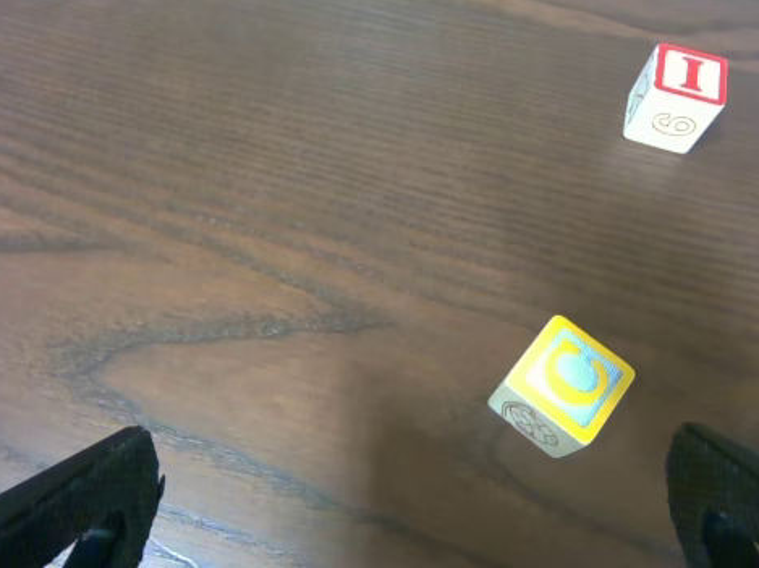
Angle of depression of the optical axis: 65 deg
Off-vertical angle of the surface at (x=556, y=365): 88 deg
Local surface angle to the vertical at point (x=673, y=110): 2 deg
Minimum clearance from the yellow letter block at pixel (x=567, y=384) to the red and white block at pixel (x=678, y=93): 4 inches
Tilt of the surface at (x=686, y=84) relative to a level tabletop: 1 deg
